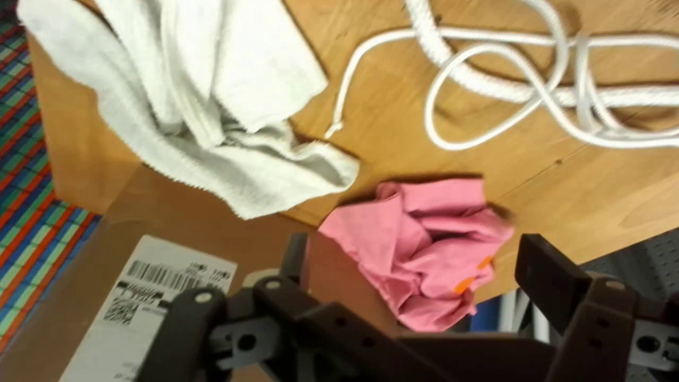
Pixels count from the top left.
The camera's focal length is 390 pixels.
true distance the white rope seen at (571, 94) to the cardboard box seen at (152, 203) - 16.3 inches
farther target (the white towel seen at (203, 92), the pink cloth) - the pink cloth
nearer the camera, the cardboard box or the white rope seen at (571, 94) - the white rope
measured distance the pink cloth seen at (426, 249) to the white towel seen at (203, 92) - 10.4 inches
